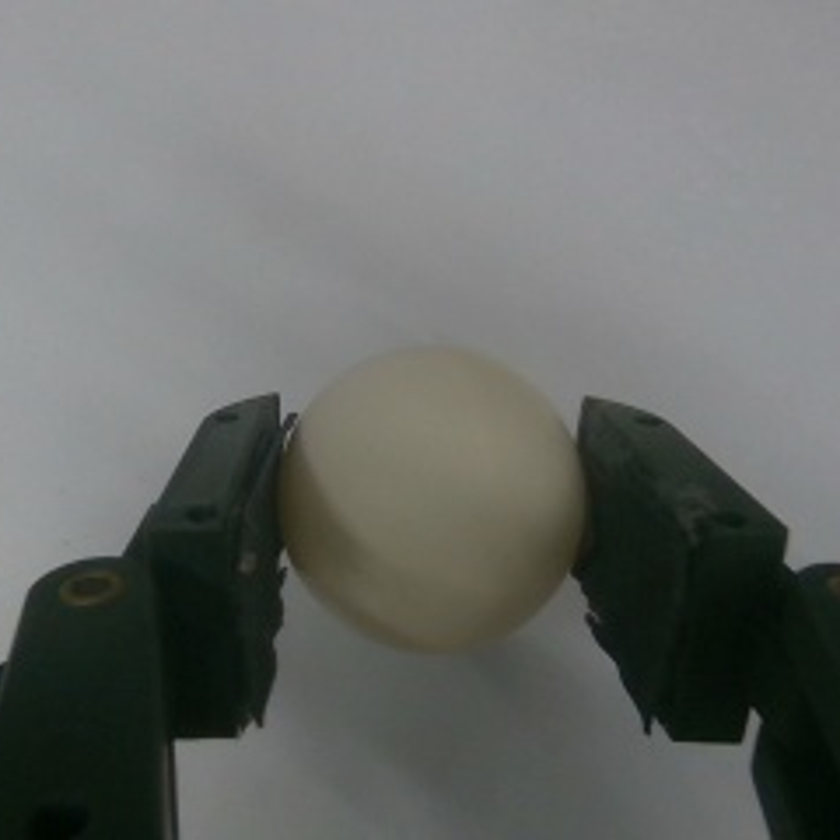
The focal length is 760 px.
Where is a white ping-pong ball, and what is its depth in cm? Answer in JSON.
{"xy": [428, 502], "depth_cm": 8.7}
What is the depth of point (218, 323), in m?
0.171
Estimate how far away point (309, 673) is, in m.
0.147
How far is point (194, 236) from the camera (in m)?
0.178
